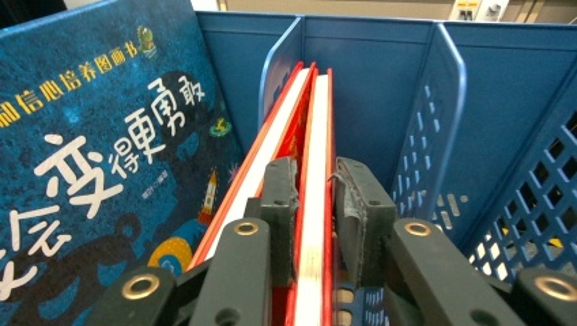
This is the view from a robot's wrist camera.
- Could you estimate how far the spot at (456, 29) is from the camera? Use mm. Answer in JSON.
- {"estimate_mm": 172}
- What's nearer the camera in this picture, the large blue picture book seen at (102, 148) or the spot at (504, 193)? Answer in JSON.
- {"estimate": "large blue picture book seen at (102, 148)"}
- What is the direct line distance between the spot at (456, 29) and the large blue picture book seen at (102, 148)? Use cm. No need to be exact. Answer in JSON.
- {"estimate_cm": 20}
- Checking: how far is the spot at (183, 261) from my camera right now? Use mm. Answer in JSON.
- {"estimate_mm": 198}
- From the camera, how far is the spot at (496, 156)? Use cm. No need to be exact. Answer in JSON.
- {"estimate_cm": 22}
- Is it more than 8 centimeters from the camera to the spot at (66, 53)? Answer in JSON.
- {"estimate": true}
